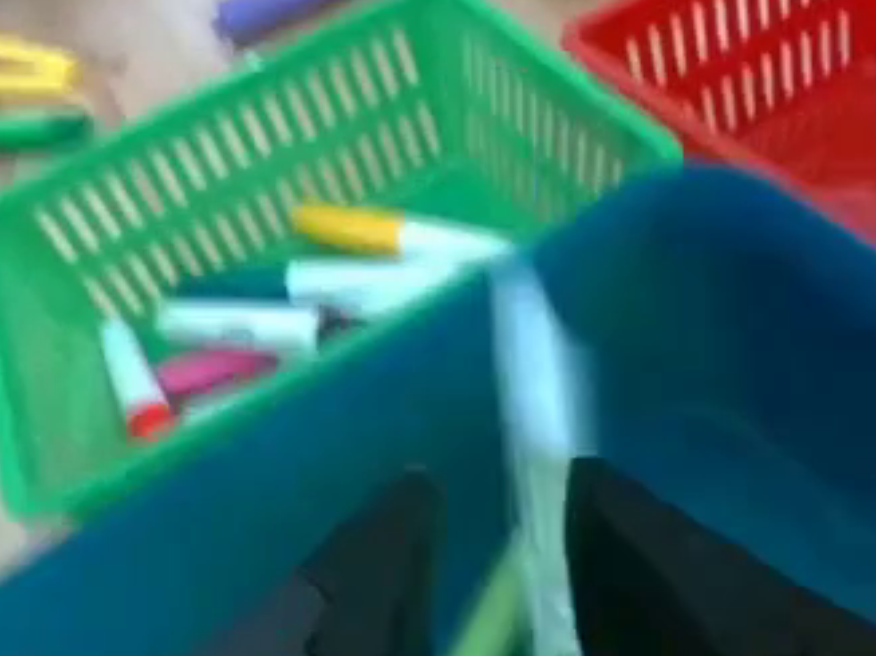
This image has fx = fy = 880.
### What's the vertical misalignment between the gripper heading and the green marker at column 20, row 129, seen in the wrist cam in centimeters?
1.6 centimetres up.

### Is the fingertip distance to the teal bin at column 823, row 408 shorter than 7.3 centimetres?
No.

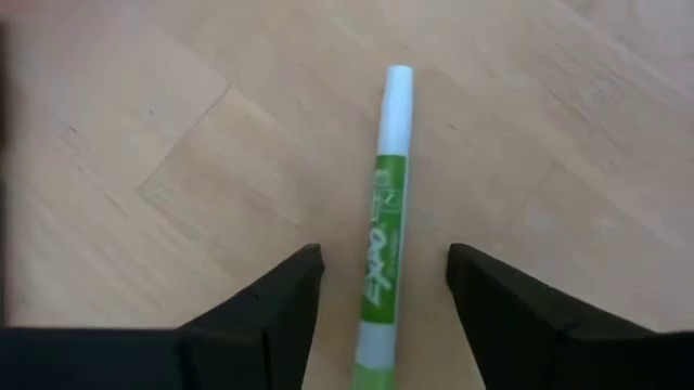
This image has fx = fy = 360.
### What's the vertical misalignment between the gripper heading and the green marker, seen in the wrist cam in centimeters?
2.0 centimetres up.

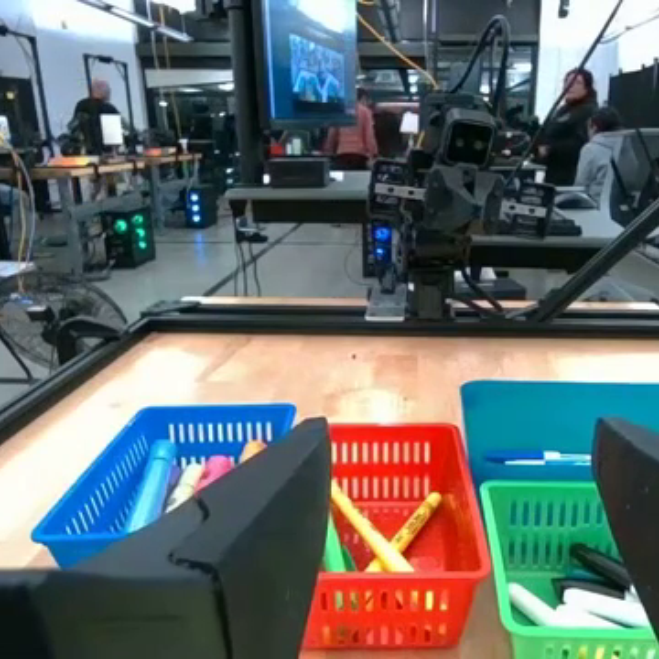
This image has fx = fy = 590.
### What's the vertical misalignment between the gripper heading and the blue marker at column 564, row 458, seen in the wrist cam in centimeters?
19.0 centimetres down.

